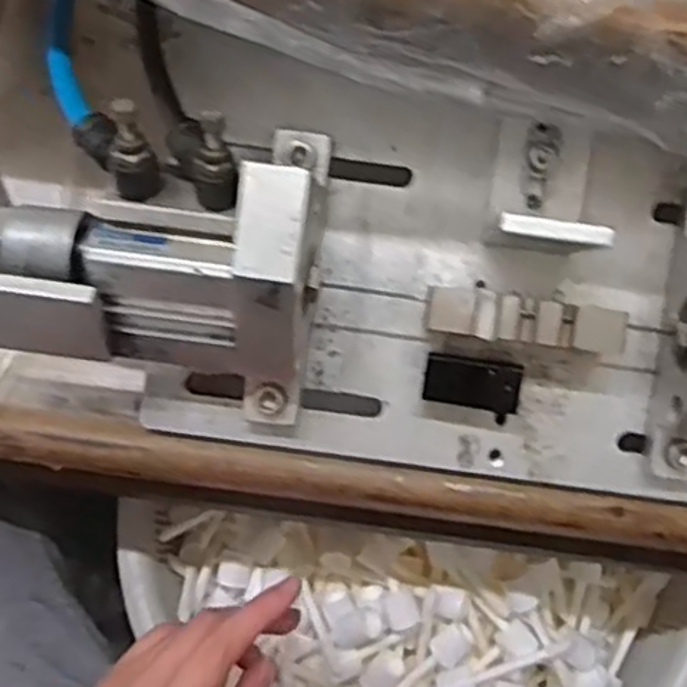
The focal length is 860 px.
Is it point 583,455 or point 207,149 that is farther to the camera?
point 583,455

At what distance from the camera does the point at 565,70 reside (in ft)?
0.766

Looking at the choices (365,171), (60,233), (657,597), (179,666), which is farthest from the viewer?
(657,597)

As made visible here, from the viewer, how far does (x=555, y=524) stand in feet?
1.121

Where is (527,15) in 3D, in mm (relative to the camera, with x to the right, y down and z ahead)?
(49, -87, 224)

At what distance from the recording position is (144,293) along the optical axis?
0.291 metres

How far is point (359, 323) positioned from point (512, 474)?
0.085m

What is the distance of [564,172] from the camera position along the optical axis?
1.059ft

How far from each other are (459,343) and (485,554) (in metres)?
0.185

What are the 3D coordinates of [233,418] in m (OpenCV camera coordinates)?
(-0.043, 0.030, 0.346)

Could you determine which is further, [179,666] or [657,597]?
[657,597]

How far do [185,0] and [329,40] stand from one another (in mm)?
41

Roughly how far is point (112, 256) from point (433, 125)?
13.5cm

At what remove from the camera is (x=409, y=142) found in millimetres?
332

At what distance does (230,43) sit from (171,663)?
25.9 centimetres

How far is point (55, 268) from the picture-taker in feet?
0.999

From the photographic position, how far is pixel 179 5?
0.240 m

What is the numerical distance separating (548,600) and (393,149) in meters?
0.294

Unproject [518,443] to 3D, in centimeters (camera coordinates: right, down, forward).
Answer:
(7.0, 3.9, 33.5)

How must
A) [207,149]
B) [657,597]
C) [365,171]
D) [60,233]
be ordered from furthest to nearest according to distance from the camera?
[657,597], [365,171], [60,233], [207,149]

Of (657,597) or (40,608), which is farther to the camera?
(657,597)

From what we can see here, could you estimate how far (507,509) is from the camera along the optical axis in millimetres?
342

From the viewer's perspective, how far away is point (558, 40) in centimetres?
22.6
